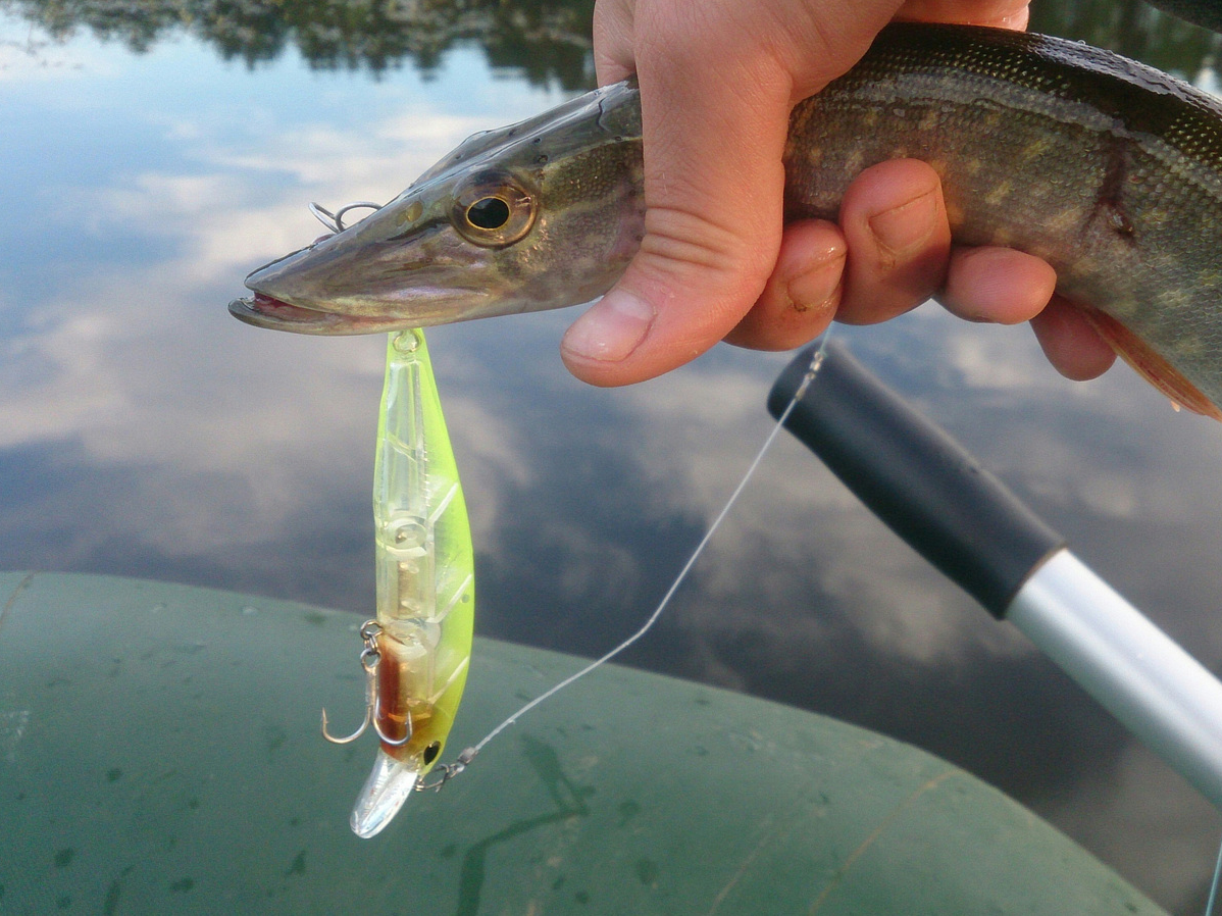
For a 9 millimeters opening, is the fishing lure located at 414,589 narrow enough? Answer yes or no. No.
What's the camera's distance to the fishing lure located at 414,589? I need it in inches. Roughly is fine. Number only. 9
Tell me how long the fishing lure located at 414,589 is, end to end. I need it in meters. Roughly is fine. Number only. 0.11
